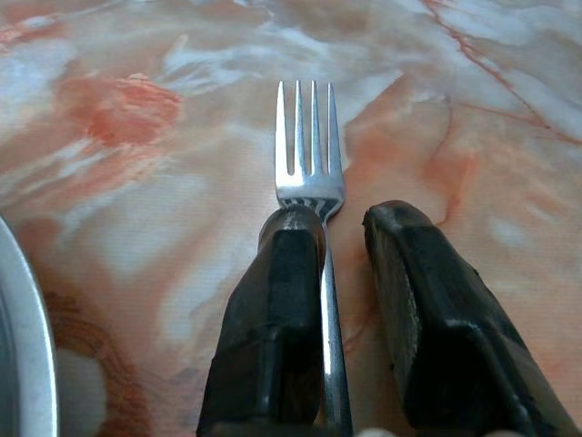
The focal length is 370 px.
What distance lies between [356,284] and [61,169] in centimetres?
10.7

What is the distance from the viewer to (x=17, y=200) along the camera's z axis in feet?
0.385

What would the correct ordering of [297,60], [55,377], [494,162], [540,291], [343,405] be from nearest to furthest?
[55,377]
[343,405]
[540,291]
[494,162]
[297,60]

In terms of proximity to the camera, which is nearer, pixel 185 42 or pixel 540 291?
pixel 540 291

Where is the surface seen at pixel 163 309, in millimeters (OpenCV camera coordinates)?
(-35, 26, 99)

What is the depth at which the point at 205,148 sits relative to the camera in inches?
5.43

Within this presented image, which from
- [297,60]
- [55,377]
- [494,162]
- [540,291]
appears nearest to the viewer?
[55,377]

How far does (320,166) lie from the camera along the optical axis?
136 mm

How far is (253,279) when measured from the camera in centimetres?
7.7

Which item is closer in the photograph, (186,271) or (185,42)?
(186,271)

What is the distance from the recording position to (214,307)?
3.96 inches

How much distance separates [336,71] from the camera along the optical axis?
0.580ft

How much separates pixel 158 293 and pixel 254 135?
71 mm

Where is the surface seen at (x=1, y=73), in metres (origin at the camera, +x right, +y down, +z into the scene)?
(-0.125, -0.061, 0.158)

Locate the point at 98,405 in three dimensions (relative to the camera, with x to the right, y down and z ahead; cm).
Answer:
(-4.5, 4.4, 8.4)

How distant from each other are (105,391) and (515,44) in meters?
0.257

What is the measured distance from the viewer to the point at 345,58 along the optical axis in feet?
0.609

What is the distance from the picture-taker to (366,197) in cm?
12.8

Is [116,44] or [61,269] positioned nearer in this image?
[61,269]

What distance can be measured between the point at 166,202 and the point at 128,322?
1.61 inches

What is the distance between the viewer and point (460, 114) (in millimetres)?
165

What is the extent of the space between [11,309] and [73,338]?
0.102ft

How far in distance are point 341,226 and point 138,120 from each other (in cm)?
9.1
